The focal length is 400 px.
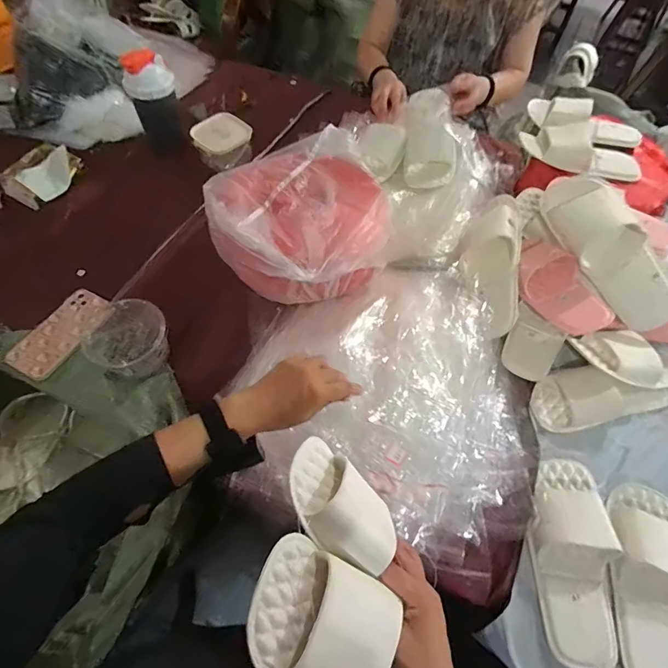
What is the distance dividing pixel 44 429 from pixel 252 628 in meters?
0.55

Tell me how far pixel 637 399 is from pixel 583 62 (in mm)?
1012

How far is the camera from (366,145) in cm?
84.7

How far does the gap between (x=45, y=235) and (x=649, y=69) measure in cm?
256.6

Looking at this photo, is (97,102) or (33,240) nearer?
(33,240)

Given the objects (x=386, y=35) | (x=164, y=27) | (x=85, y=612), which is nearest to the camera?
(x=85, y=612)

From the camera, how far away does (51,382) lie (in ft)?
1.98

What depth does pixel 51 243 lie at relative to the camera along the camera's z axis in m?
0.83

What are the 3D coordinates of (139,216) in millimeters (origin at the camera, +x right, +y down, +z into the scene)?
(-443, -268, 915)

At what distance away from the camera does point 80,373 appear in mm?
607

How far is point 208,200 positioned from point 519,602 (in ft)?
2.22

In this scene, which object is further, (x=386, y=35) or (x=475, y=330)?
(x=386, y=35)

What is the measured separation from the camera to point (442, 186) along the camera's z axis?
0.80 meters

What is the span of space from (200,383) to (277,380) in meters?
0.22

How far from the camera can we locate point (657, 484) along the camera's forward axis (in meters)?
0.59

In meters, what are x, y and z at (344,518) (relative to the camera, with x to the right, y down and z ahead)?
(0.009, 0.160, 0.350)

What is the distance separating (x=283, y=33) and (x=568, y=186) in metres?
1.68

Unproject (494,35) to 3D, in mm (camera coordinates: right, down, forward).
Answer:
(379, -706, 953)

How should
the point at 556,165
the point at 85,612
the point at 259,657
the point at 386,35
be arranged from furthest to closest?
the point at 386,35 > the point at 556,165 > the point at 85,612 > the point at 259,657

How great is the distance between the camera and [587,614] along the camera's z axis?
49.0 cm

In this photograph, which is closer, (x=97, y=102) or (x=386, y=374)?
(x=386, y=374)

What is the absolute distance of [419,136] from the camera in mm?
834

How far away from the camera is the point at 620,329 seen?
0.65 meters
